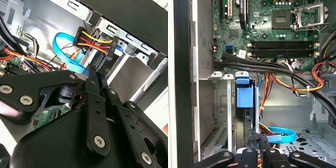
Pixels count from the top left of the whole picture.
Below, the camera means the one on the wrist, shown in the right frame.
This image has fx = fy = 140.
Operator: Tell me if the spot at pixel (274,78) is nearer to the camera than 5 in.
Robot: No.
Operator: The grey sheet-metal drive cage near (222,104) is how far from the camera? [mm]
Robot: About 340 mm.
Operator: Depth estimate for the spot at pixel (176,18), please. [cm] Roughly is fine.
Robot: About 17 cm.
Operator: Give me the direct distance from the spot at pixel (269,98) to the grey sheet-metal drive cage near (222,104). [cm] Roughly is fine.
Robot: About 12 cm.
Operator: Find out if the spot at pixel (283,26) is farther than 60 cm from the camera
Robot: No.
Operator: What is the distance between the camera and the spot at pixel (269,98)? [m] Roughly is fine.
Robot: About 0.34 m.
